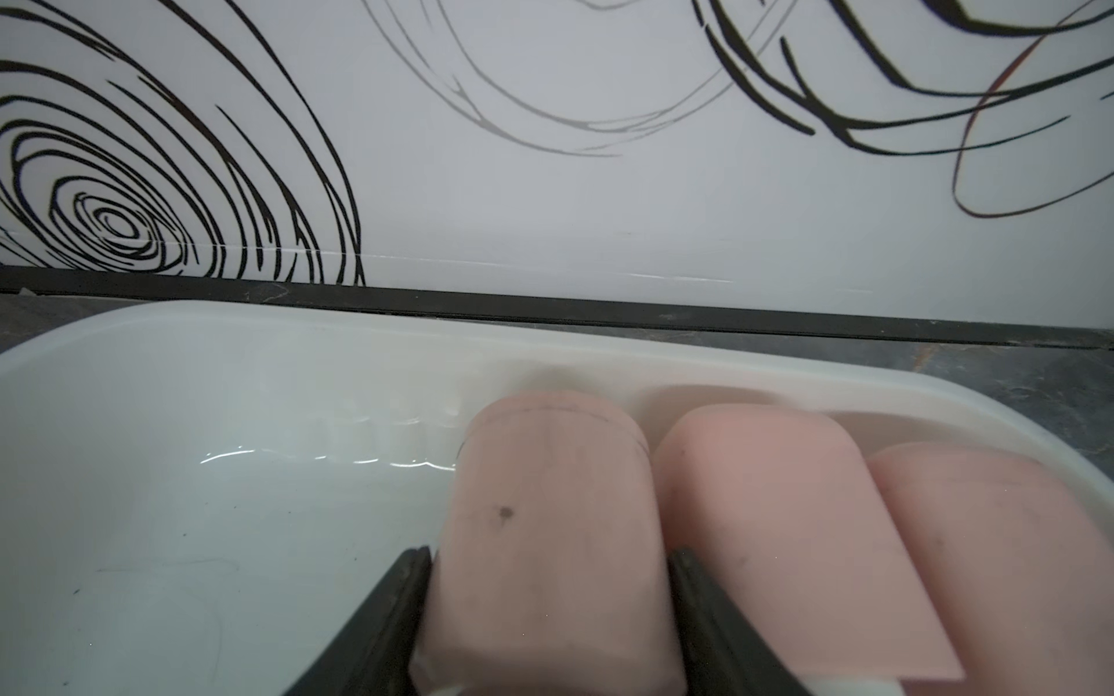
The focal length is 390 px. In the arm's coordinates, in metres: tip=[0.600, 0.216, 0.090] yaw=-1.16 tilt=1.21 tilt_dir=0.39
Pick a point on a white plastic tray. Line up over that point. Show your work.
White plastic tray: pixel (180, 355)
Where the gripper would land: (548, 568)
Offset right in the picture ~ -0.128 m
Offset up in the picture ~ 0.061 m
Picture right, in the arm's axes = (cos(yaw), sin(yaw)) = (cos(-1.16), sin(-1.16)) = (0.399, -0.917)
Picture up, in the arm's axes = (-sin(yaw), cos(yaw)) = (0.917, 0.399)
Move = offset right * picture right + offset up * picture up = -0.128 * (0.399, -0.917) + 0.061 * (0.917, 0.399) = (0.005, 0.142) m
Goal = tip + move = (0.600, 0.216) + (0.005, 0.142) = (0.605, 0.358) m
Distance to move = sqrt(0.005**2 + 0.142**2) = 0.142 m
Lined up to begin with (within 0.02 m)? 0.142 >= 0.02, so no
